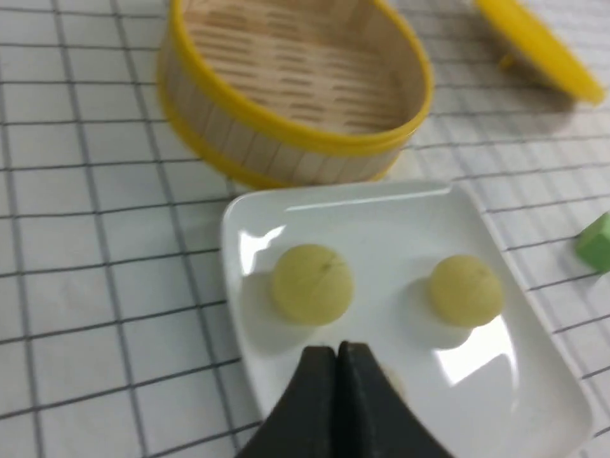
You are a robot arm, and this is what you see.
(1) Tell me which of the spot at 447,289 and the spot at 511,257 is more distant from the lens.
Solution: Depth comparison of the spot at 447,289 and the spot at 511,257: the farther is the spot at 511,257.
(2) Please estimate how far the spot at 34,87 lies from the spot at 567,342.
Solution: A straight line from the spot at 34,87 to the spot at 567,342 would be 45.9 cm long.
(3) camera to the spot at 567,342 distance pls
Solution: As far as I can tell, the spot at 567,342 is 47.2 cm from the camera.
